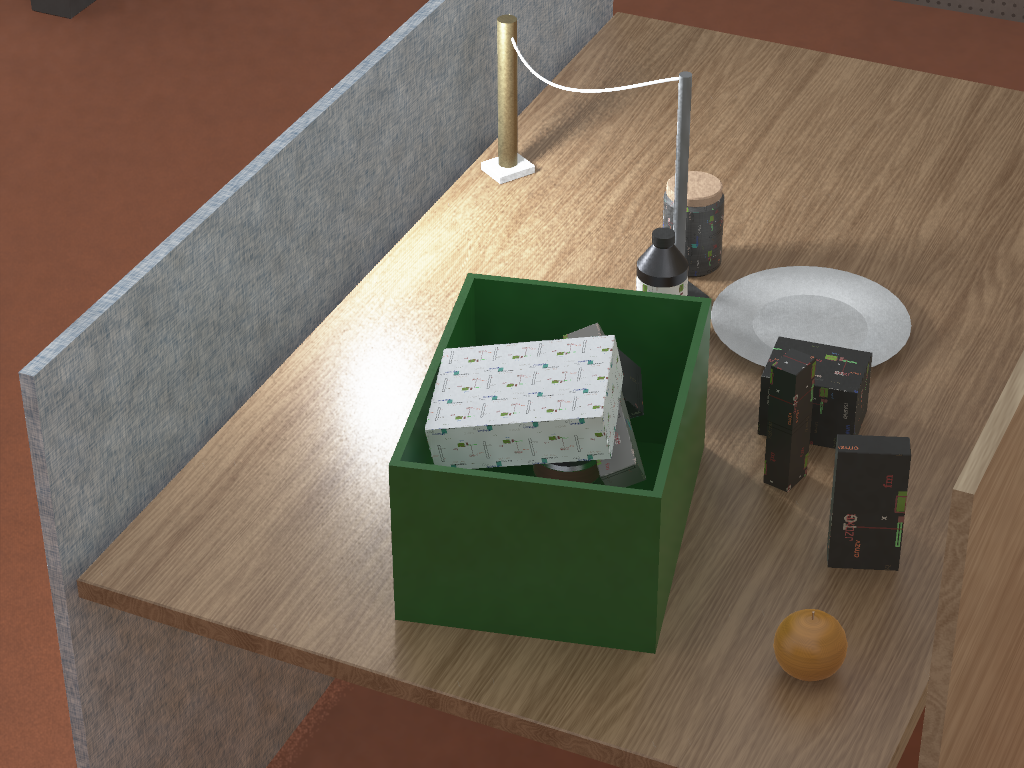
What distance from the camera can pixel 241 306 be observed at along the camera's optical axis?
3.05m

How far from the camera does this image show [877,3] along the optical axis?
549.5 centimetres

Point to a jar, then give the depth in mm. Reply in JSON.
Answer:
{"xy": [699, 221], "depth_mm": 3280}

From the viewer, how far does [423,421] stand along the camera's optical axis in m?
2.73

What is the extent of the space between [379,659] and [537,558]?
0.21m

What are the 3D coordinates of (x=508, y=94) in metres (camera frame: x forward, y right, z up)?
(3.492, -0.005, 0.420)

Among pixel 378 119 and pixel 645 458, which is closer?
pixel 645 458

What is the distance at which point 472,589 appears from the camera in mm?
2694

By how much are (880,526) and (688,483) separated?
0.773ft

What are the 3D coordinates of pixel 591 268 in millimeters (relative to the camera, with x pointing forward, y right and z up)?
(3359, 111, 161)

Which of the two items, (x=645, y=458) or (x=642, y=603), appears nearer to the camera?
(x=642, y=603)

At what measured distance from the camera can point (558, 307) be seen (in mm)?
2929

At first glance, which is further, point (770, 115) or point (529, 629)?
point (770, 115)

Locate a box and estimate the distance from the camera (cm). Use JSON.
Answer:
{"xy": [525, 403], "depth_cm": 268.7}

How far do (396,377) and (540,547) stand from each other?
1.858 feet

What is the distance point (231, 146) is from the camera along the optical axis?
496.4cm

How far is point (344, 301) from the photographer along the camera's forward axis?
3.29m

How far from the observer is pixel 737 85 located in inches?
149.73

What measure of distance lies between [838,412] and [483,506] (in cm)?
56.8
